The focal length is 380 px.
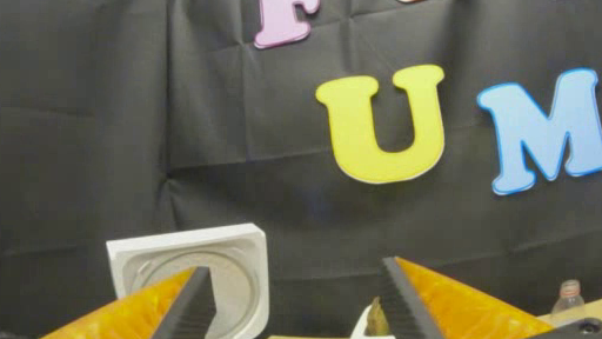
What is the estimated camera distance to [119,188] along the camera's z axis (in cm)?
108.6

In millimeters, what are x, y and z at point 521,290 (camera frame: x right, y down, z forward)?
(614, 418, 888)

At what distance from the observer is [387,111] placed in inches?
40.34

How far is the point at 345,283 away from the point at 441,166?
18.13 inches

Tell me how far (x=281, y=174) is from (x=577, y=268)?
3.108 feet

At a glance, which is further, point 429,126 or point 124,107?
point 124,107

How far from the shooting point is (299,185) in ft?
3.605

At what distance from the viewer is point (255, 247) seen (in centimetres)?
64.2

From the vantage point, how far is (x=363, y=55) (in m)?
1.048

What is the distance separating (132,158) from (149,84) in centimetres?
32.4

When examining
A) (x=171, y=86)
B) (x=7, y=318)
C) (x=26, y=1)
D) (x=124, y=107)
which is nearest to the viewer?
(x=7, y=318)

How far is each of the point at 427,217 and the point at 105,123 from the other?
1002mm

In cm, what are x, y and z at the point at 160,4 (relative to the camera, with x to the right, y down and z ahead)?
(-57.7, -74.4, 130.9)

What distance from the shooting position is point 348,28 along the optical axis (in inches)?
42.11

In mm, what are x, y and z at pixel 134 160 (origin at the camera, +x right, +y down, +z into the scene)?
(-544, -16, 1151)

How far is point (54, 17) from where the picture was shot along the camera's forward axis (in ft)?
2.822

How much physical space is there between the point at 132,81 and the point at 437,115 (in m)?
0.992

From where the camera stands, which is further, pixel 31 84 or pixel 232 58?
pixel 232 58

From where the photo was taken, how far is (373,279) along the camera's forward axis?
3.373 ft

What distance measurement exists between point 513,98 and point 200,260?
0.901m

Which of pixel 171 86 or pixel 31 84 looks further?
pixel 171 86

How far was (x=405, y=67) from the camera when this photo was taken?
1.004 metres

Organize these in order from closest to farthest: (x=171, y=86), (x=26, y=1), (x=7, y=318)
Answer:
(x=7, y=318) < (x=26, y=1) < (x=171, y=86)
